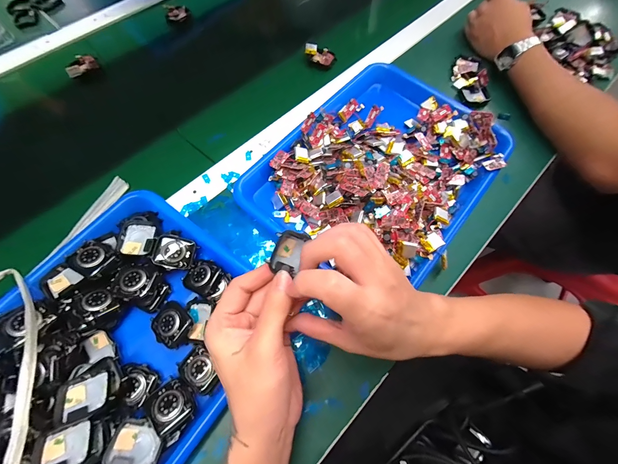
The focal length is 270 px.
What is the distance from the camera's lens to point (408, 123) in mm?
405

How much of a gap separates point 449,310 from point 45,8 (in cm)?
83.1

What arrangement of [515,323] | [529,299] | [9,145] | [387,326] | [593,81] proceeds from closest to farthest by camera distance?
1. [387,326]
2. [515,323]
3. [529,299]
4. [593,81]
5. [9,145]

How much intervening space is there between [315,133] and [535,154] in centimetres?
33.4

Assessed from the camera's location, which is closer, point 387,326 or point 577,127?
point 387,326

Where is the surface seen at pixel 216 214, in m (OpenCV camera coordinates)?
(-0.120, -0.024, 0.352)

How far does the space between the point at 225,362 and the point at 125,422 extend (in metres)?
0.14

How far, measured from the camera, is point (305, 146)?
0.38m

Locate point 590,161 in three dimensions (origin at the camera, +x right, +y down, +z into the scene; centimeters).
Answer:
(39.0, -9.8, 36.9)

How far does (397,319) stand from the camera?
199 millimetres

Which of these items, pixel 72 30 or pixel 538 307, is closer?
pixel 538 307

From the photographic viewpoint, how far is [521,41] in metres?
0.41

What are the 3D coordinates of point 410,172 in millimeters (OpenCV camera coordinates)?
(128, -76, 339)

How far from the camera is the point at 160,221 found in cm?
33.9

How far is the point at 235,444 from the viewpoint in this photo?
18.7cm

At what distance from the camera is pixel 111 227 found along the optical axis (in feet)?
1.04

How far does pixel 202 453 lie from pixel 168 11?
27.12 inches

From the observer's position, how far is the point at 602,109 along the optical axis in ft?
1.15

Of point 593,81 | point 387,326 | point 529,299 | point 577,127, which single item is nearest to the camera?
point 387,326

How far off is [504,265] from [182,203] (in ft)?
2.52

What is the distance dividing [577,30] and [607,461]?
0.64 metres

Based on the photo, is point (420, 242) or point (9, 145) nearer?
point (420, 242)

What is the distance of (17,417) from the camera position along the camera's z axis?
0.22m
